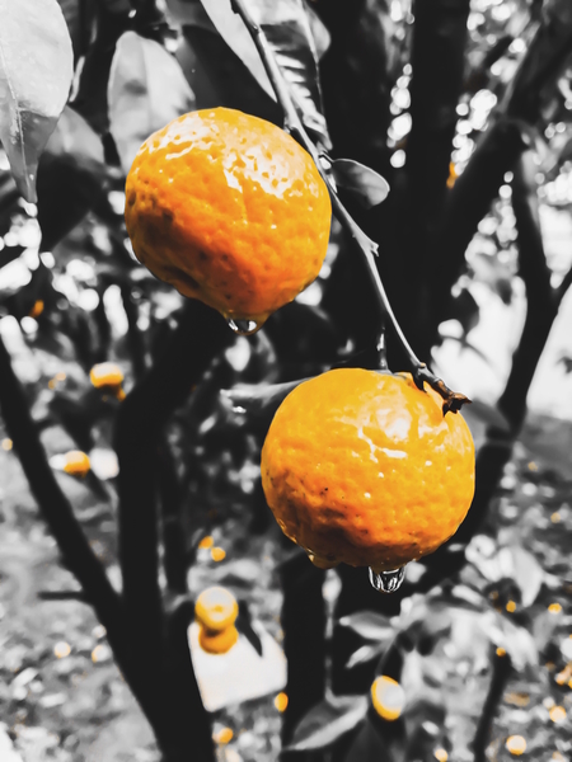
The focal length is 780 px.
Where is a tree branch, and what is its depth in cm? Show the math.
Location: (143, 532)
Opposite edges: (165, 753), (192, 300)
Size in the image = sqrt((192 - 165)^2 + (753 - 300)^2) = 454 px
Physical size: about 34.7 cm
Depth = focal length * physical size / size in the image = 780 * 34.7 / 454 = 59.6 cm
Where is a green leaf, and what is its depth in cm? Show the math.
Location: (144, 93)
Opposite edges: (126, 173), (151, 40)
Size in the image = sqrt((151 - 126)^2 + (173 - 40)^2) = 135 px
Physical size: about 4.8 cm
Depth = focal length * physical size / size in the image = 780 * 4.8 / 135 = 27.7 cm
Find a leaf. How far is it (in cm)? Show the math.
Location: (69, 177)
Opposite edges: (48, 250), (81, 117)
Size in the image = sqrt((81 - 48)^2 + (250 - 117)^2) = 137 px
Physical size: about 5.0 cm
Depth = focal length * physical size / size in the image = 780 * 5.0 / 137 = 28.5 cm
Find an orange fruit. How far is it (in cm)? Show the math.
Location: (229, 212)
Opposite edges: (155, 133), (303, 288)
Size in the image = sqrt((303 - 155)^2 + (288 - 133)^2) = 214 px
Physical size: about 6.4 cm
Depth = focal length * physical size / size in the image = 780 * 6.4 / 214 = 23.3 cm
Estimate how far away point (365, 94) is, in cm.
46.3
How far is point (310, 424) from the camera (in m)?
0.246
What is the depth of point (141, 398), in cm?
52.6
